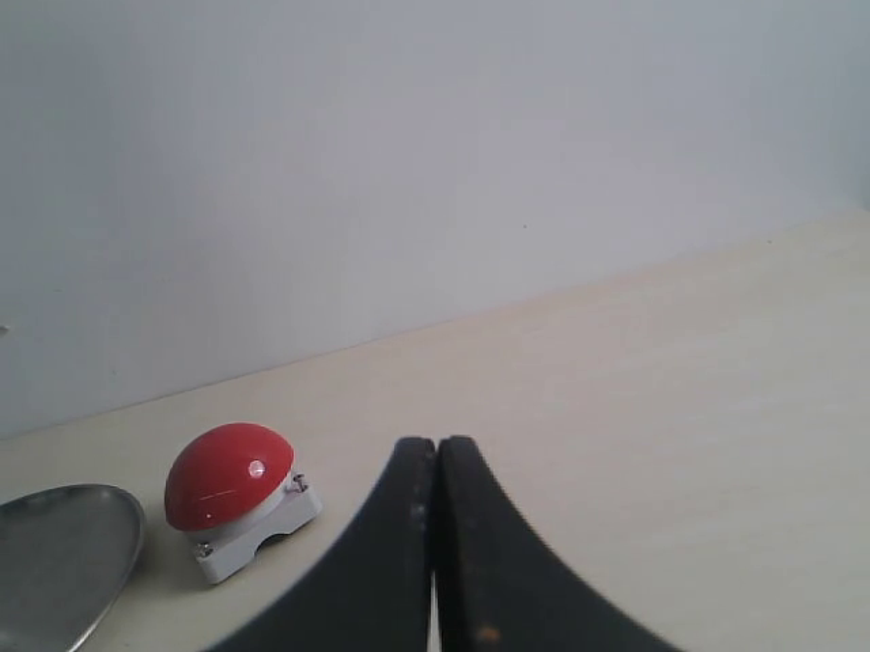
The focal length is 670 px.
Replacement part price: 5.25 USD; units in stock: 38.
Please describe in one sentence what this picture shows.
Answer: The picture shows a domed red push button on a white base beside a round grey metallic object on a pale surface, with a plain light wall behind and dark gripper fingers in the foreground.
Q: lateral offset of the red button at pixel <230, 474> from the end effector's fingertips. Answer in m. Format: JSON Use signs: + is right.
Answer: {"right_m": -0.131}
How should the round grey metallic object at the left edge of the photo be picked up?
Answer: It should be grasped gently by its rim and kept level while it is lifted.
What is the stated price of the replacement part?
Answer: The stated price of the replacement part is 5.25 USD.
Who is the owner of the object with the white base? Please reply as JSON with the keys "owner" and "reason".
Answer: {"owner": null, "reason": "The owner cannot be determined from the photo."}
